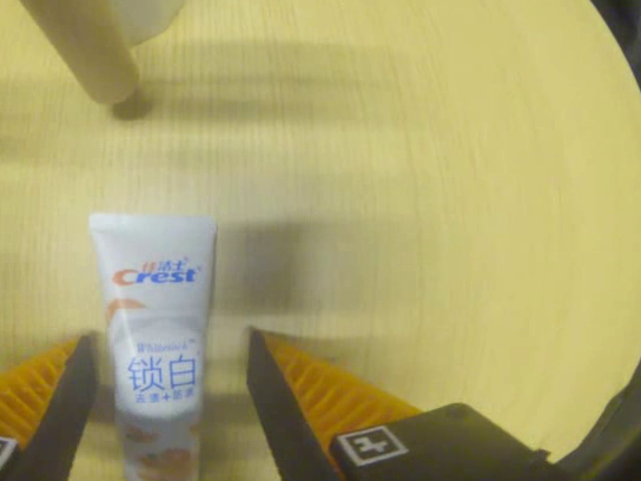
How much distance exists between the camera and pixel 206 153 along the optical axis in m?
0.15

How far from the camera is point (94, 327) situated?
0.426ft

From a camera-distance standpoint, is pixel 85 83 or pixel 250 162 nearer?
pixel 85 83

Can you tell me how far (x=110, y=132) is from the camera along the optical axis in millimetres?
135

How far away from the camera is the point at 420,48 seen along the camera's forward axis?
0.18 m

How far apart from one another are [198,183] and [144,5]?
91 mm

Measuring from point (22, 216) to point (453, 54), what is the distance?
242 mm

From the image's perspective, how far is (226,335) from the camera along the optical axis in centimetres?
14.5

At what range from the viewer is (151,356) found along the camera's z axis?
0.363ft

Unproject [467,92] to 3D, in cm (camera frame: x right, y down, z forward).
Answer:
(8.9, -8.4, 18.7)

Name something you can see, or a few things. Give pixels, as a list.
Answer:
- toothpaste tube [156,291]

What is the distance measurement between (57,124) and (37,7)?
8.9cm

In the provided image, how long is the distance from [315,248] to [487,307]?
0.10 m

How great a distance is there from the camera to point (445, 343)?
0.570 ft

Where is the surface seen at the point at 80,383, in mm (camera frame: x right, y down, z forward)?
(-78, 62, 108)

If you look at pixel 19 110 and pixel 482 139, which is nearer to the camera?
pixel 19 110

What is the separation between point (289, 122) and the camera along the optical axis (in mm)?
157

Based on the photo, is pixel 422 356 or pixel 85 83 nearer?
pixel 85 83
